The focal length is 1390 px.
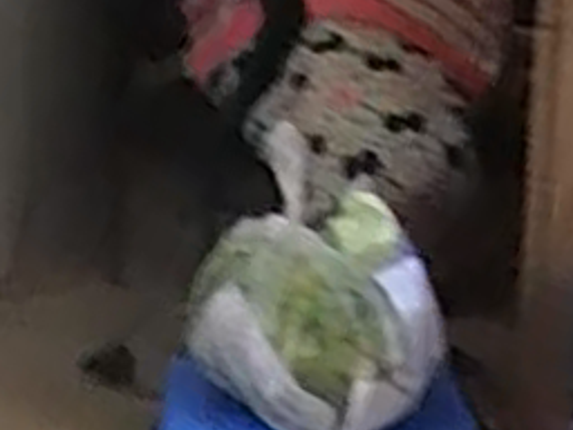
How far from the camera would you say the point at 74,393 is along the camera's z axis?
6.211ft

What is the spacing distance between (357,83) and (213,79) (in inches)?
14.08

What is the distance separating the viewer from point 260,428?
944 mm

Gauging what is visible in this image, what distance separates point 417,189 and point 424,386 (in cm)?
35.0

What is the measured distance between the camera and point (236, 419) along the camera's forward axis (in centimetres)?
95.6

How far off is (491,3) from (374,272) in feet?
2.000

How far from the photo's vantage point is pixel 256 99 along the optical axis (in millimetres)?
1520

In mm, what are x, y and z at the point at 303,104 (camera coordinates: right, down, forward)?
(17, -112, 1405)

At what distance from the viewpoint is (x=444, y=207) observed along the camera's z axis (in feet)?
4.248

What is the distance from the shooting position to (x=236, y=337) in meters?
0.970

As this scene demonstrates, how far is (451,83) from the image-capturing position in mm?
1455

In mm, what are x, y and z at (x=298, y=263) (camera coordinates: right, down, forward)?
(9, 35, 997)

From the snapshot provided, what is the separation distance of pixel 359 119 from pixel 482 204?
143mm

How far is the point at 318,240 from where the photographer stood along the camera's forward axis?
1.014 m

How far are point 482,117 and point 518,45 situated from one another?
160 mm

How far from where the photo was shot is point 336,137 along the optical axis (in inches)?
52.40

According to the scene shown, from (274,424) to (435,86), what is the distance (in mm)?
563

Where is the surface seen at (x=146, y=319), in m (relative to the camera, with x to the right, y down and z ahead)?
(-0.262, 0.195, 2.585)
